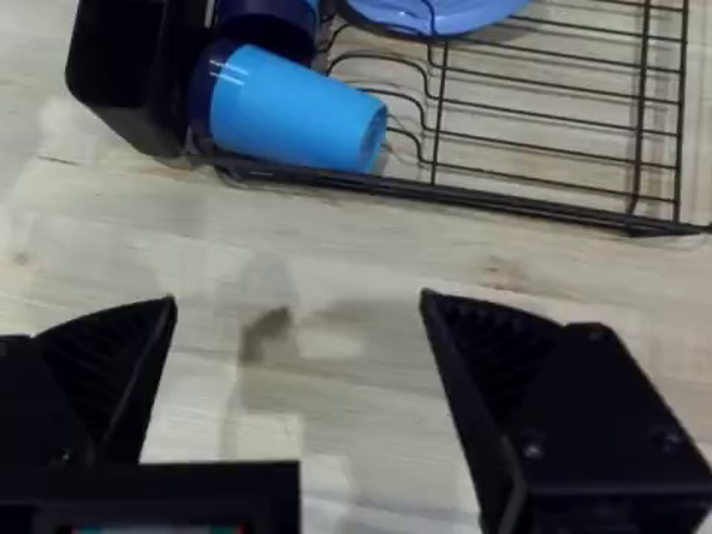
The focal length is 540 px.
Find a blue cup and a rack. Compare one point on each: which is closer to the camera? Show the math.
Blue cup: pixel (279, 113), depth ≈ 34.7 cm
Rack: pixel (559, 125), depth ≈ 44.9 cm
Comparison: 34.7 < 44.9
Closer to the camera: blue cup
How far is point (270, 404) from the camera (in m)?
0.419
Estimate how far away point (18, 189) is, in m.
0.445
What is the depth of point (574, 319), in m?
0.427
